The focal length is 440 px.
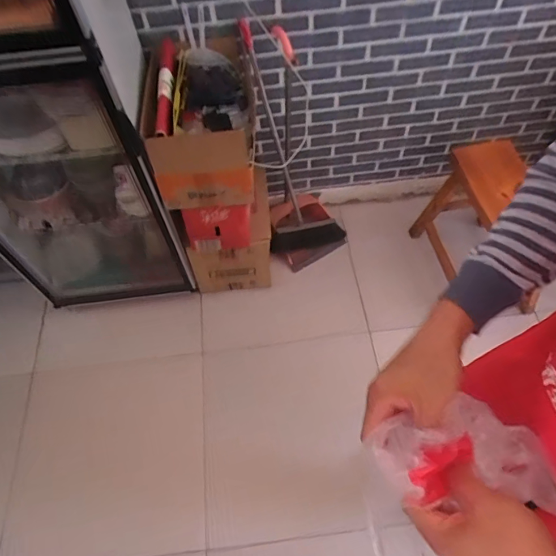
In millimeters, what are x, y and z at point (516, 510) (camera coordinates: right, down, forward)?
(191, 187, 350)

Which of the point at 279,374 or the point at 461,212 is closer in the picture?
the point at 279,374

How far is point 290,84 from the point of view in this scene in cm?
144.0

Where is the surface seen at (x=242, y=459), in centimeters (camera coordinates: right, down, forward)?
(-11.4, 58.4, 140.2)

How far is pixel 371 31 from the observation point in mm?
1372

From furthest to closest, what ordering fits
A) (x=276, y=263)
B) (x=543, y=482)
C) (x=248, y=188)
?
1. (x=276, y=263)
2. (x=248, y=188)
3. (x=543, y=482)

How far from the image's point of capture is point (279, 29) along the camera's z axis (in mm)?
1271

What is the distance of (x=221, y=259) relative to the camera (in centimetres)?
153.7

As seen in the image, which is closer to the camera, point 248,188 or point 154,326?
point 248,188

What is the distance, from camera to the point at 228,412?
4.851 feet

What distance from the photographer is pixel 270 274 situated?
1698mm

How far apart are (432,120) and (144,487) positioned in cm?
163.8

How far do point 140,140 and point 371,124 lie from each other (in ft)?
3.146

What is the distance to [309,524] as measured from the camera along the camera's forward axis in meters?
1.296

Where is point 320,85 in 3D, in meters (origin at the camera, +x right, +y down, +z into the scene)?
(0.146, -0.658, 1.487)

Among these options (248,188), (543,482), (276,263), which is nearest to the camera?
(543,482)

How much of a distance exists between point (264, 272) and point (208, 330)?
1.002 feet

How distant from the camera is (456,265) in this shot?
1.789 metres

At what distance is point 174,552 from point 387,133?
5.196ft

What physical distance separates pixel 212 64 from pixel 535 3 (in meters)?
0.999

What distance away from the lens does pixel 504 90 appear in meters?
1.586

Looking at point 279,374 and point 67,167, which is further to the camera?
point 279,374

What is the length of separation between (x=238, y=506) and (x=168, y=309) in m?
0.720
